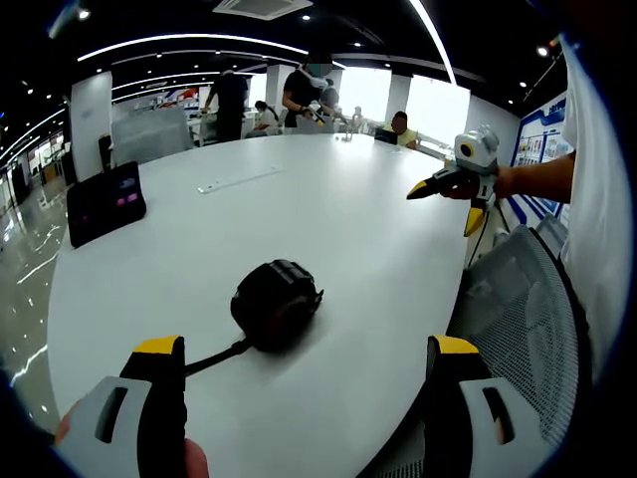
- Range to pixel (270,170)? A rough figure will do. Use a full sentence.
- The distance from the camera to pixel (270,170) is 0.67 meters.
- Range to pixel (383,99)? A rough figure will do. Use a full sentence.
- The distance from the camera to pixel (383,99) is 4.50 meters.
- Range to pixel (208,224)? A rough figure will do. Use a full sentence.
- The distance from the camera to pixel (208,224) is 0.38 meters.
- Range to pixel (184,186)? A rough figure will do. Use a full sentence.
- The distance from the camera to pixel (184,186) is 0.52 meters.
- Range to pixel (198,251)? A rough figure will do. Use a full sentence.
- The distance from the camera to pixel (198,251) is 0.32 meters.
- Range to pixel (359,351)? A rough figure will do. Use a full sentence.
- The distance from the camera to pixel (359,351) is 0.22 meters.
- What is the Euclidean distance between pixel (270,170) and pixel (422,189)? A rough figure will do. Use a full sentence.
- The vector from pixel (270,170) to pixel (422,189) has a length of 0.51 meters.
- What's the camera depth reading for pixel (422,189)? A rough figure will do. Use a full sentence.
- In this image, the depth of pixel (422,189) is roughly 0.31 meters.
